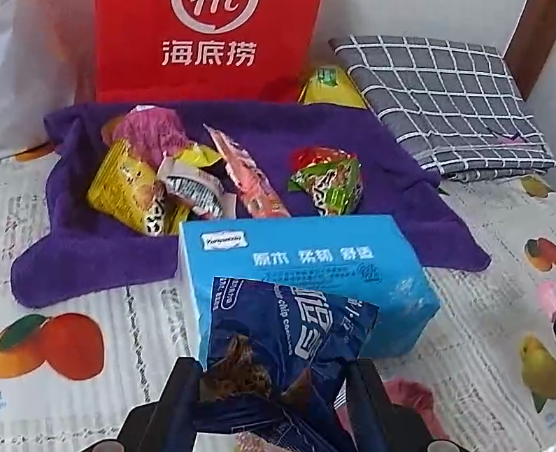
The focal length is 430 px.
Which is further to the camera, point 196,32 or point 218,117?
point 218,117

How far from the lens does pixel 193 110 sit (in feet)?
1.41

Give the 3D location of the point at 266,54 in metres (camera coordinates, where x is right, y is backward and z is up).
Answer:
(-0.012, -0.425, 0.179)

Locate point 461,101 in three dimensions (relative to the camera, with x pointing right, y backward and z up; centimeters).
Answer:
(26.4, -56.4, 18.3)

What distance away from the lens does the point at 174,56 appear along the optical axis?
39.7 cm

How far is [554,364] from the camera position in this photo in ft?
0.98

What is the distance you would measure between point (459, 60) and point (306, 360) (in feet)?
2.03

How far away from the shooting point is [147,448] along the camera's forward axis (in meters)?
0.07

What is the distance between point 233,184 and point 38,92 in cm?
20.8

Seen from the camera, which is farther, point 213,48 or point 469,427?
point 213,48

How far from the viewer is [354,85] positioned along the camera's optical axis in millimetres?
509

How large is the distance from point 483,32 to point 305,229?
0.59 metres

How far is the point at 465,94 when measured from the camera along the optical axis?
57.4 cm

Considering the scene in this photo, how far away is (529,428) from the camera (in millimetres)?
249

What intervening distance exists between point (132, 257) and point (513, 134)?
56.2cm

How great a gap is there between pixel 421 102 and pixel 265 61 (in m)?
0.22

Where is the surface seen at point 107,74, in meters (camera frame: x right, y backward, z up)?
(-0.168, -0.386, 0.153)

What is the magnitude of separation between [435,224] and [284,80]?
0.749 ft

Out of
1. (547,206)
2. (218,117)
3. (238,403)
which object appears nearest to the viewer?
(238,403)

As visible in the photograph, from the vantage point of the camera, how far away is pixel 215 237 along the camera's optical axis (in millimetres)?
256

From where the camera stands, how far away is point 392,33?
579mm

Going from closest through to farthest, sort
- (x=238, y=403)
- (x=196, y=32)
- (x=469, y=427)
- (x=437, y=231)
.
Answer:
(x=238, y=403)
(x=469, y=427)
(x=437, y=231)
(x=196, y=32)
